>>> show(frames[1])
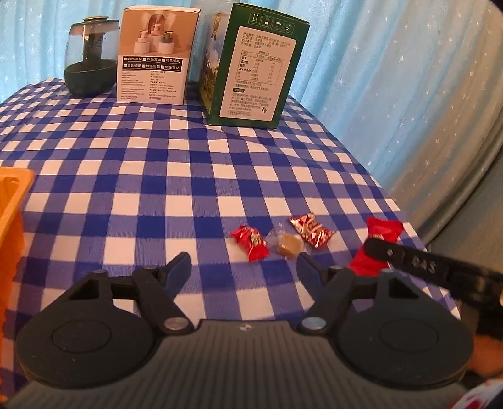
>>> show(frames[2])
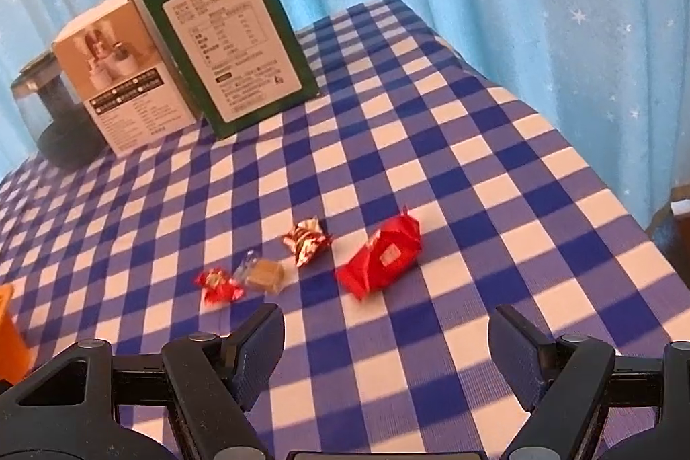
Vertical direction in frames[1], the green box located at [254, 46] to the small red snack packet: down.
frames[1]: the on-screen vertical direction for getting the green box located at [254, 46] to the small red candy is down
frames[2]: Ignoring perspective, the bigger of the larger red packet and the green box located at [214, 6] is the green box.
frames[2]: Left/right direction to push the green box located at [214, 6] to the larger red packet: right.
